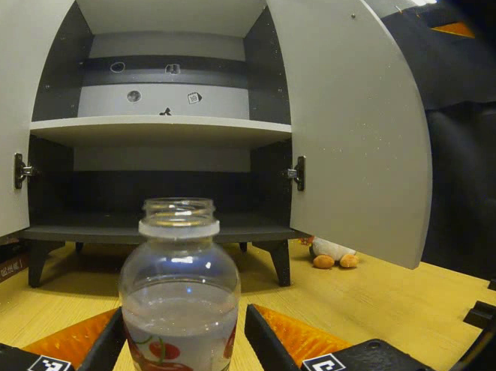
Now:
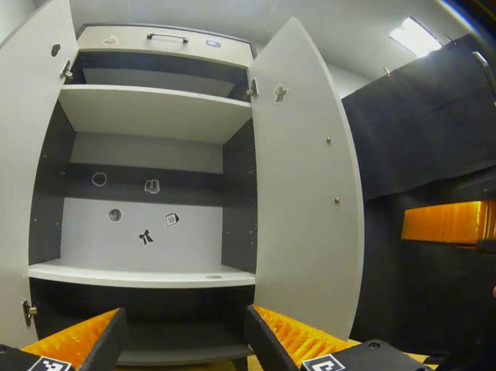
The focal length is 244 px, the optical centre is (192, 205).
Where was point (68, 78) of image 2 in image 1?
out of view
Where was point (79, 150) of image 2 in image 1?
[97, 47]
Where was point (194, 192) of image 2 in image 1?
[217, 77]
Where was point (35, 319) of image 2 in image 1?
[30, 184]
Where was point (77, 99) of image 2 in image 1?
[95, 0]
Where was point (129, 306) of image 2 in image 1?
[148, 194]
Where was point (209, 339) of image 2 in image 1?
[239, 222]
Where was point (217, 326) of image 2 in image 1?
[249, 214]
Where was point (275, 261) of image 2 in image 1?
[308, 99]
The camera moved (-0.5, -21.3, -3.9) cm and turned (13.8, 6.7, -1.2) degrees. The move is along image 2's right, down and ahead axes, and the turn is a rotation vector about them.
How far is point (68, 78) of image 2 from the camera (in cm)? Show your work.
Match in image 1: out of view, so can't triangulate
Estimated depth ≈ 43.4 cm
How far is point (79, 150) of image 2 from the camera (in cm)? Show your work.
Match in image 1: (97, 47)
Lens distortion: too large to triangulate
Estimated depth ≈ 65.3 cm
